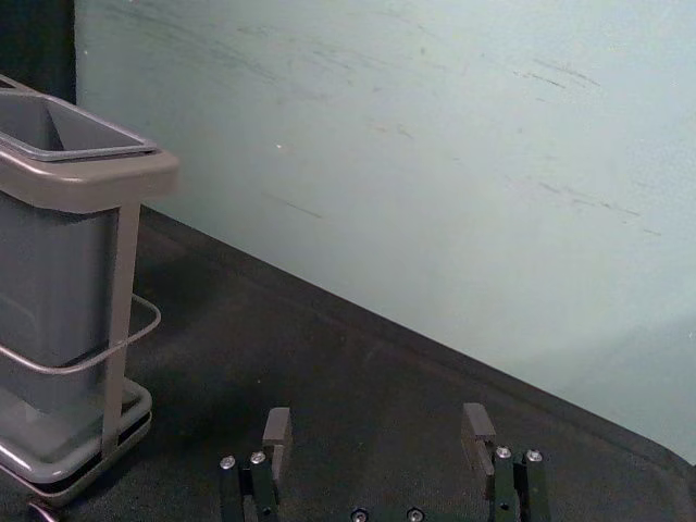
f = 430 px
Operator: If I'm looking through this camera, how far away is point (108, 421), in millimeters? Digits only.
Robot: 209
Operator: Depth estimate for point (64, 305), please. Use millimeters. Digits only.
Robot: 163
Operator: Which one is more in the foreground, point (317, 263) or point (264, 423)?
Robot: point (264, 423)
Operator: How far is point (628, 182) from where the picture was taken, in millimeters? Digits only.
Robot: 585
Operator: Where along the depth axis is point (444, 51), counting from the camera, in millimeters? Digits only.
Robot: 601
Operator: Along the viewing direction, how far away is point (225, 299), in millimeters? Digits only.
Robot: 376
